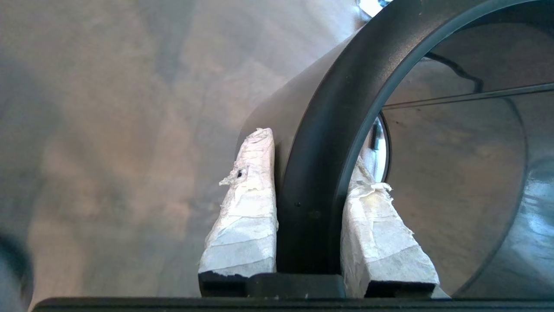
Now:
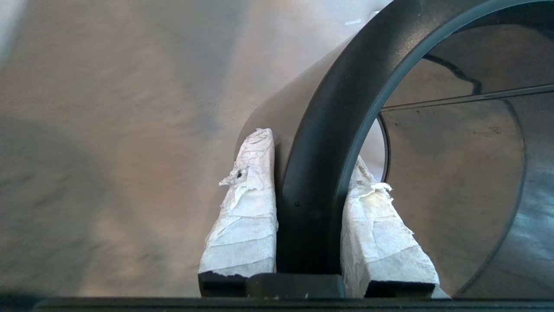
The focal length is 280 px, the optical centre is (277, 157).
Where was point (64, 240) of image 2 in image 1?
[15, 167]
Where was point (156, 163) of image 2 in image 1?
[120, 97]
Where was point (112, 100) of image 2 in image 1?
[69, 22]
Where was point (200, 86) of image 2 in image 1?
[170, 22]
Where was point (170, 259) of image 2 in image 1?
[135, 197]
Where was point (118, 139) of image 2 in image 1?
[77, 66]
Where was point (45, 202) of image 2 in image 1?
out of view
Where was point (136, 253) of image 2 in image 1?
[98, 188]
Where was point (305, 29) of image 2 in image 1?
out of view
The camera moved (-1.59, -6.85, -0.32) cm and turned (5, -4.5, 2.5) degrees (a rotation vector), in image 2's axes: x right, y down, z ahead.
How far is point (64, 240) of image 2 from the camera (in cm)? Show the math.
In image 1: (15, 167)
Lens distortion: small
Corrected for the turn = (15, 167) rotated by (-5, 4.5, -2.5) degrees = (53, 200)
Parallax in y = 200 − 240 = -40 px
Pixels from centre = 200 − 157 = 43 px
Depth = (focal length × move down − pixels from centre × move ahead) ÷ parallax = (280 × (-6.85) − 43 × (-0.32)) ÷ (-40) = (-1918 − (-13.76)) ÷ (-40) = -1904.24 ÷ (-40) = 47.6 cm
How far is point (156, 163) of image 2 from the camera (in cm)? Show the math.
In image 1: (120, 97)
Lens distortion: small
Corrected for the turn = (120, 97) rotated by (-5, 4.5, -2.5) degrees = (148, 130)
Parallax in y = 130 − 163 = -33 px
Pixels from centre = 130 − 157 = -27 px
Depth = (focal length × move down − pixels from centre × move ahead) ÷ parallax = (280 × (-6.85) − (-27) × (-0.32)) ÷ (-33) = (-1918 − 8.64) ÷ (-33) = -1926.64 ÷ (-33) = 58.4 cm
